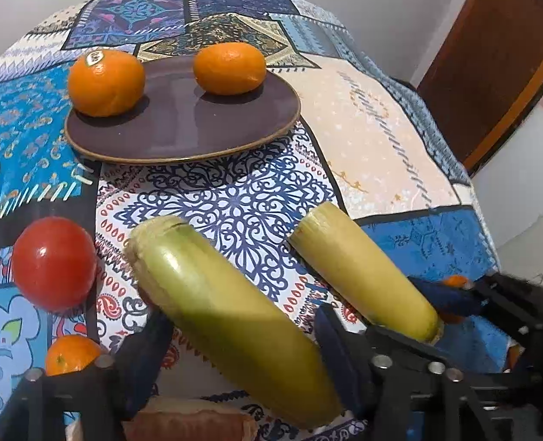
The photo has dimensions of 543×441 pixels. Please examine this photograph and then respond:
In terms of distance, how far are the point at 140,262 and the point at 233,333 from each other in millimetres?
45

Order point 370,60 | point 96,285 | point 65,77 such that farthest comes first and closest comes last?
point 370,60, point 65,77, point 96,285

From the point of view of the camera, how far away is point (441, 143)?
0.302m

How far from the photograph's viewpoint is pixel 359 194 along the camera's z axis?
19.8cm

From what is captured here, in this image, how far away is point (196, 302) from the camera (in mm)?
90

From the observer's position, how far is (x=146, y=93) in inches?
8.01

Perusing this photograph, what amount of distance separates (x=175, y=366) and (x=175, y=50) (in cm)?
34.8

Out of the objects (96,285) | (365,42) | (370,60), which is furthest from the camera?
(365,42)

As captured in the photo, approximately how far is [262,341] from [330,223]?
0.072 m

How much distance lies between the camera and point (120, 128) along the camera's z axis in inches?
6.73

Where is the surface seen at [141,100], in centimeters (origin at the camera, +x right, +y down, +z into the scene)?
(-11.1, -10.9, 19.6)

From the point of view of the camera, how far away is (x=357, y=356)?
76mm

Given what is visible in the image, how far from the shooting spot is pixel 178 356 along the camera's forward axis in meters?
0.109

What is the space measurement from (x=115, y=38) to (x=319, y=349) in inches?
17.91

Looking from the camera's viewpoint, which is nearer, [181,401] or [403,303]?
[181,401]

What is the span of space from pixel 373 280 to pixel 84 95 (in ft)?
0.738

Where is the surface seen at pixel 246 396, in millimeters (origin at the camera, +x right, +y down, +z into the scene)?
(-10, 84, 106)

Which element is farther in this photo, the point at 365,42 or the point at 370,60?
the point at 365,42

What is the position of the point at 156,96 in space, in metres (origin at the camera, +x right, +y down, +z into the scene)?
(-0.100, -0.114, 0.203)

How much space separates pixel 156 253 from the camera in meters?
0.092

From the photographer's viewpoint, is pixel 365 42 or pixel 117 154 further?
pixel 365 42

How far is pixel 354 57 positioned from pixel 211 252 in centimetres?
45.4

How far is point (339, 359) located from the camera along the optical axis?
0.081 m
